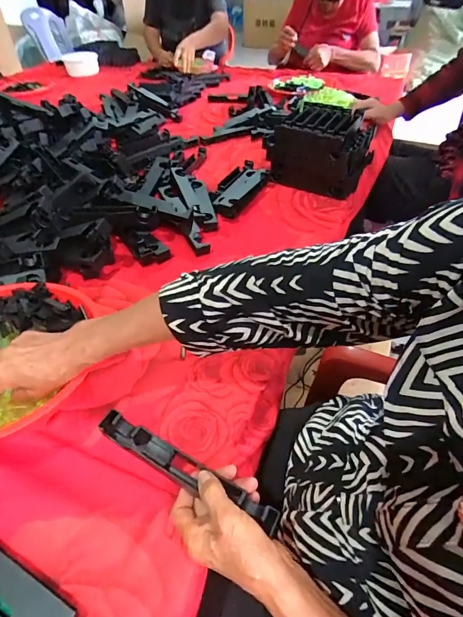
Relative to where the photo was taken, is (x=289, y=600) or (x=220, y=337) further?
(x=220, y=337)

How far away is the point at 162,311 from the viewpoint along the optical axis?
0.370 metres

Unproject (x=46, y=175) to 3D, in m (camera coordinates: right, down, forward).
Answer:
(-0.416, -0.299, 0.810)

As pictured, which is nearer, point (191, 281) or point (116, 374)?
point (191, 281)

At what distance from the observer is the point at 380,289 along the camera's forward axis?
291mm

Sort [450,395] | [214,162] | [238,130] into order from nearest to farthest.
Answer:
[450,395]
[214,162]
[238,130]

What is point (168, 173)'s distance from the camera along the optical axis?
0.862m

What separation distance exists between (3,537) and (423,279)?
0.441 metres

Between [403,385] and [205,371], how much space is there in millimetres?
263

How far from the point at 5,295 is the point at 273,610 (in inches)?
19.40

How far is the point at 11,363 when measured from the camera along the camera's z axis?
1.210 feet

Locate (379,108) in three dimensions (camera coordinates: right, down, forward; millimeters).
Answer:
(433, -587, 1055)

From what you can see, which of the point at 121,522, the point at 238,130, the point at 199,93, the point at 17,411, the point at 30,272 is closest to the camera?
the point at 121,522

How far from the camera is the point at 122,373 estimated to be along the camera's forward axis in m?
0.486

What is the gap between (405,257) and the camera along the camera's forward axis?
0.899 feet

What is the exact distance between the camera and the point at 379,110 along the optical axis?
41.60 inches

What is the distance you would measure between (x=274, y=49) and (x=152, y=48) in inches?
30.60

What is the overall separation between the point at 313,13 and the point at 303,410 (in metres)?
1.624

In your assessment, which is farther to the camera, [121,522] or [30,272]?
[30,272]

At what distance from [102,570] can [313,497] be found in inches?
8.30

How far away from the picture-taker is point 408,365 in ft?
0.944

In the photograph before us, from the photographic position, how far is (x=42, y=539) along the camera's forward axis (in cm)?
34.2

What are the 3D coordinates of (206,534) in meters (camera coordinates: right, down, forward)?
(-0.022, 0.194, 0.308)
